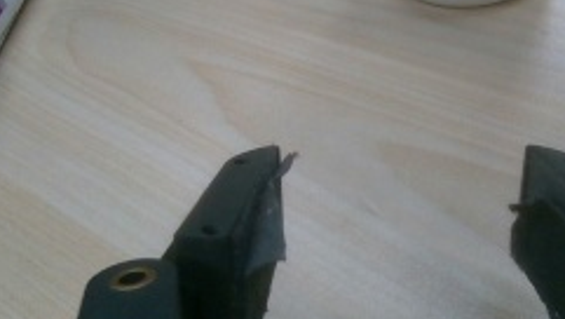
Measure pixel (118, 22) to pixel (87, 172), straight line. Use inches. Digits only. 3.1
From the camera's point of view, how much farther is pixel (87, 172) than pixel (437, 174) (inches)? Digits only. 1.5
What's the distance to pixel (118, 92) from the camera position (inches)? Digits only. 7.9
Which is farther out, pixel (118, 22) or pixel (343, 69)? pixel (118, 22)
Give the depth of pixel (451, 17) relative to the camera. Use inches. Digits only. 7.0
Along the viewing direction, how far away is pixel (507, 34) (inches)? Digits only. 6.5
